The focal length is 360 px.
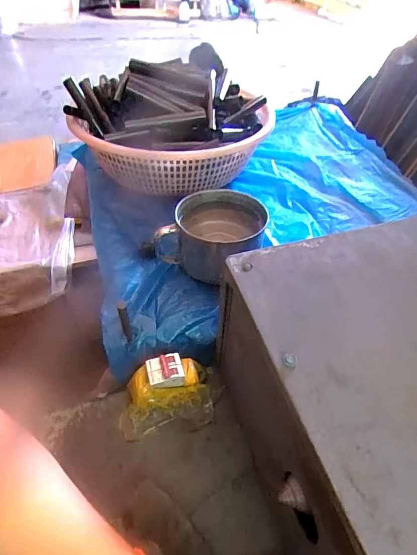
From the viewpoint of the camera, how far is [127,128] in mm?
640

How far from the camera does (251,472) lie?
0.442 m

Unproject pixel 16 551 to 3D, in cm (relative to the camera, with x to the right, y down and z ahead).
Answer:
(-13.9, 19.9, 26.2)

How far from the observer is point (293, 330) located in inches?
12.53

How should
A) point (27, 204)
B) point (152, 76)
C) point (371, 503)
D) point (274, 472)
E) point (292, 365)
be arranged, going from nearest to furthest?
1. point (371, 503)
2. point (292, 365)
3. point (274, 472)
4. point (152, 76)
5. point (27, 204)

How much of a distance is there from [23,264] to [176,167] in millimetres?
735

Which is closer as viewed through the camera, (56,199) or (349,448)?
(349,448)

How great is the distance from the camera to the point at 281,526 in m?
0.401

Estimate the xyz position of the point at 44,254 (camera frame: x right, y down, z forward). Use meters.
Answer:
(-0.514, -0.072, 1.138)

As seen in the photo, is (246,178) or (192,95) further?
(246,178)

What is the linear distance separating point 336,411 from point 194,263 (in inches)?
12.48

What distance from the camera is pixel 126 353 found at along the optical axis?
0.479 m

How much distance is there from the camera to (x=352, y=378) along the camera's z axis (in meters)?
0.288

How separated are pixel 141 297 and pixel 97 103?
0.389 meters

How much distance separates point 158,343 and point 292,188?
1.410ft

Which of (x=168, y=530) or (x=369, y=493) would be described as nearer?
(x=369, y=493)

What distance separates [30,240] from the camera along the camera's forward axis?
1.164 metres

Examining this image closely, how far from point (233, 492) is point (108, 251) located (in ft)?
1.338

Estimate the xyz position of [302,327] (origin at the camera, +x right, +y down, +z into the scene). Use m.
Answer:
(0.083, 0.044, 0.320)

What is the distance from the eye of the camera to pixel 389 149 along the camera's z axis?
1.041 meters

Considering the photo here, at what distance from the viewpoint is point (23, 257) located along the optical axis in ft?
3.755

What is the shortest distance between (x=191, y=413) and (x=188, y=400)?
0.056 ft

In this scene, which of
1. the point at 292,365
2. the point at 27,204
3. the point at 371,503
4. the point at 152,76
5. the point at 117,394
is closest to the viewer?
the point at 371,503
